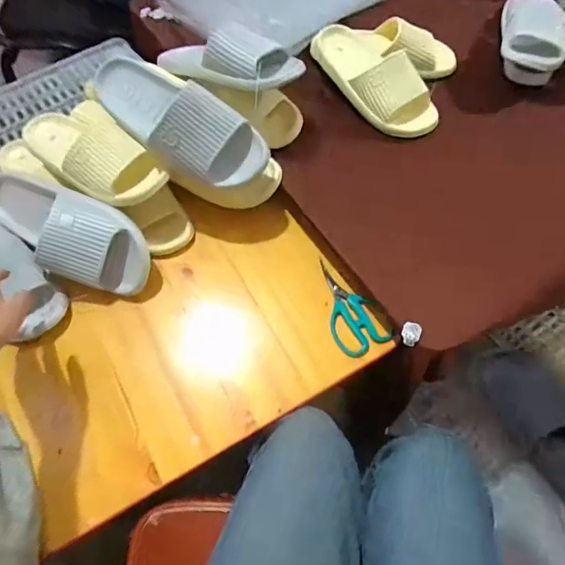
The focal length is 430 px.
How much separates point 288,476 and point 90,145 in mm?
541

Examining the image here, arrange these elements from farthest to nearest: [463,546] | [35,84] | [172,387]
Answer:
[35,84]
[172,387]
[463,546]

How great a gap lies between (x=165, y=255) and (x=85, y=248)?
114 mm

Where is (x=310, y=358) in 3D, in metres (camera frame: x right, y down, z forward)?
(0.040, 0.107, 0.611)

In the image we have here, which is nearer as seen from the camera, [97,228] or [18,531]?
[18,531]

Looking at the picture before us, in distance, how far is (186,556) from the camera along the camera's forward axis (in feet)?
1.776

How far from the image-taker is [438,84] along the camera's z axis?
0.837m

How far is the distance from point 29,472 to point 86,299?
0.245 meters

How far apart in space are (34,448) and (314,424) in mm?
363

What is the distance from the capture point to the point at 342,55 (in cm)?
80.1

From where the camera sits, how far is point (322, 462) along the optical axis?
512mm

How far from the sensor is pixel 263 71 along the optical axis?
63.9 cm

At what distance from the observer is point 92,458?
22.00 inches

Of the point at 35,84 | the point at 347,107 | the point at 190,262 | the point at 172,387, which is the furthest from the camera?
the point at 35,84

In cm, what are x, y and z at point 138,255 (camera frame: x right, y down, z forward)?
(-21.2, -3.9, 63.7)

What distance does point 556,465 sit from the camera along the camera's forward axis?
398 millimetres

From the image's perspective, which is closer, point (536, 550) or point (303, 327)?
point (303, 327)

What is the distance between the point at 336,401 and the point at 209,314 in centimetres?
22.3

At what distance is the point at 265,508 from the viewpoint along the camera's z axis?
19.23 inches

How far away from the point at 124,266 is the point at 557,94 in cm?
84.2

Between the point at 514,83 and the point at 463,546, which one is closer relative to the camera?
the point at 463,546

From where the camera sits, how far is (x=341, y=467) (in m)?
0.521

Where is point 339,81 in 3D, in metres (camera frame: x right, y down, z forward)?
(0.104, -0.365, 0.785)
